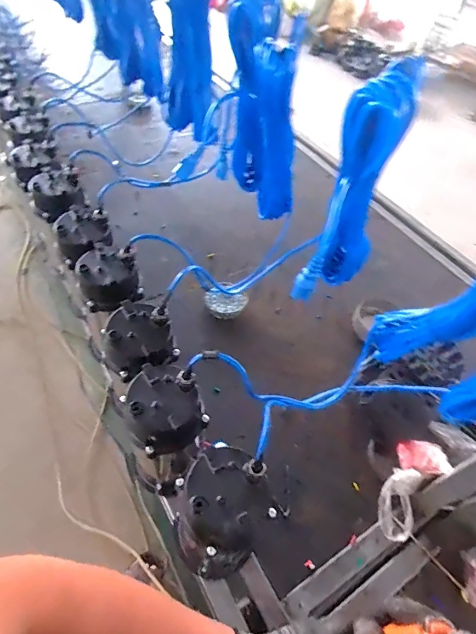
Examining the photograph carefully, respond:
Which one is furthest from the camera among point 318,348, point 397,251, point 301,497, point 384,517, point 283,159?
point 397,251

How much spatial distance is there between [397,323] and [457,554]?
0.48 meters

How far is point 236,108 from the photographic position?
2.256 feet

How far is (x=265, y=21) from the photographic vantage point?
0.58 m

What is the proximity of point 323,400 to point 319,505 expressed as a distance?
299 mm

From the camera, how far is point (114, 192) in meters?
1.14

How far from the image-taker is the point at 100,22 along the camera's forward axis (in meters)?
1.06

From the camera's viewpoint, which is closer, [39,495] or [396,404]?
[396,404]

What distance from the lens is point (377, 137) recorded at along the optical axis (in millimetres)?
468

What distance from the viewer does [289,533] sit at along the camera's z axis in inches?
32.17

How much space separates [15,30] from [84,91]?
0.42 meters

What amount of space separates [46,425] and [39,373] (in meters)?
0.24

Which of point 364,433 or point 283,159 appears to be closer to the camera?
point 283,159

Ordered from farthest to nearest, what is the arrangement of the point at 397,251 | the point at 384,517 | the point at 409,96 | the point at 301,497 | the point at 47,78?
1. the point at 397,251
2. the point at 47,78
3. the point at 301,497
4. the point at 384,517
5. the point at 409,96

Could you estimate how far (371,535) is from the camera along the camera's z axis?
0.75 metres

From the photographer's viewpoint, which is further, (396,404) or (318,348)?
(318,348)

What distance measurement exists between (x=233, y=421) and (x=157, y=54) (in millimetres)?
891

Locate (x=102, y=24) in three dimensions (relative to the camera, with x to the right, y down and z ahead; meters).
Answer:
(-0.374, -0.808, 1.060)

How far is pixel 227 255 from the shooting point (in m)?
1.14

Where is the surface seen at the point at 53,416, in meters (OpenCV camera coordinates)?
(-0.819, 0.441, 1.772)

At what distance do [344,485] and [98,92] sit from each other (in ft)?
4.98

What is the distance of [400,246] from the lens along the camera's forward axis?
5.137 feet

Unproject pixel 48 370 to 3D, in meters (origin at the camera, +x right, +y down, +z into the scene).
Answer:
(-0.829, 0.231, 1.738)
